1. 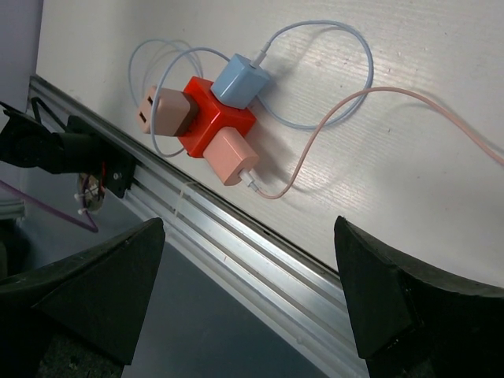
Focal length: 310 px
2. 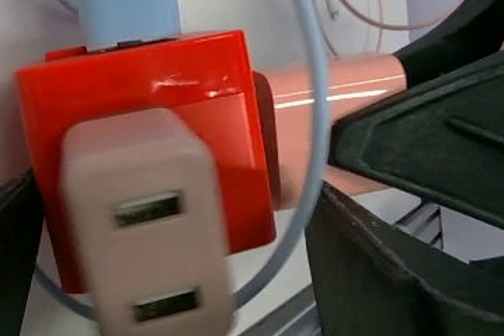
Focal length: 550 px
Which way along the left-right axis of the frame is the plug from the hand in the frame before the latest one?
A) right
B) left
B) left

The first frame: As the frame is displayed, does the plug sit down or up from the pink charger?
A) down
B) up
B) up

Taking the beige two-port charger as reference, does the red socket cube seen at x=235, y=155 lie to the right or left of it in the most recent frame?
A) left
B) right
B) right

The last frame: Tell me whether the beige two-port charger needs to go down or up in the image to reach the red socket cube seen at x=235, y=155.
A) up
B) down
A) up

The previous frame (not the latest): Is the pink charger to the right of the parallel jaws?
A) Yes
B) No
B) No

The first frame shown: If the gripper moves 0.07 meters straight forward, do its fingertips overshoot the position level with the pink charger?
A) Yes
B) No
B) No

